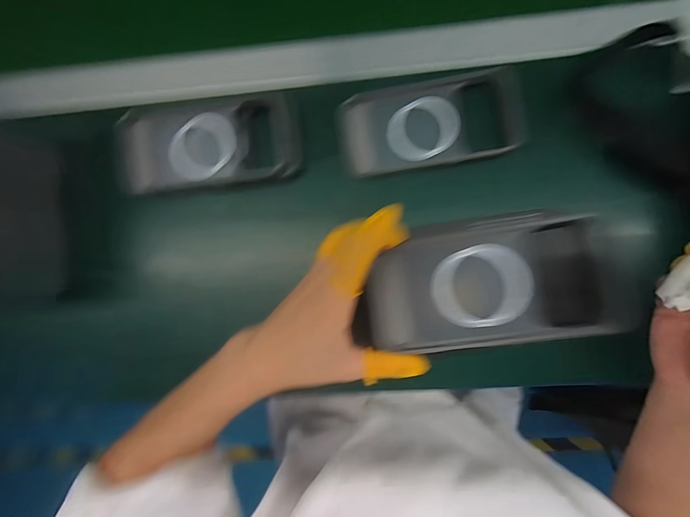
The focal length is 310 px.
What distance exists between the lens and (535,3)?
0.786 metres

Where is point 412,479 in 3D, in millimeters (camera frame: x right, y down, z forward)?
(46, 149, 207)

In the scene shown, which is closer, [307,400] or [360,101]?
[360,101]

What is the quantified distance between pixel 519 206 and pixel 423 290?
0.190 m

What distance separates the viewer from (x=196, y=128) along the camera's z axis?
0.932ft

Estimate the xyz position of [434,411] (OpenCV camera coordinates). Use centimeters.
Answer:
(8.2, 13.9, 27.8)

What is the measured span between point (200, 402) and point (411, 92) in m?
0.313

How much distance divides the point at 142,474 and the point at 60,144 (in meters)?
0.315

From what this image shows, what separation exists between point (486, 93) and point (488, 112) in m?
0.017

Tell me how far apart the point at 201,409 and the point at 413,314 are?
0.161 m

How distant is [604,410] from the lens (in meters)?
0.321

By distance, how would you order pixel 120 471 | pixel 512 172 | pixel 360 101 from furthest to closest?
pixel 512 172
pixel 360 101
pixel 120 471

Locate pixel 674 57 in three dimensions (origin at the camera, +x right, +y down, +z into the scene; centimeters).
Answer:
(29.9, -18.2, 27.7)

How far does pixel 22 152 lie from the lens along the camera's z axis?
0.915ft

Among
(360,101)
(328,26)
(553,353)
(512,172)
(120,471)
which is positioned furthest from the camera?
(328,26)

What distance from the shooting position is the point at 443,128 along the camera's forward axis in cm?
28.4

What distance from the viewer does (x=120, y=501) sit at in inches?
7.38

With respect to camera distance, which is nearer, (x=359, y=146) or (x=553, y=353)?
(x=359, y=146)

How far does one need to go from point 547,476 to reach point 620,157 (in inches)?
10.41

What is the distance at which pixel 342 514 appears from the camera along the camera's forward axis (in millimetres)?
177

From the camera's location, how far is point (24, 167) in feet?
0.913

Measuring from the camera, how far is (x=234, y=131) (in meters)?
0.283

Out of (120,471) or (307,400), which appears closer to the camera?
(120,471)
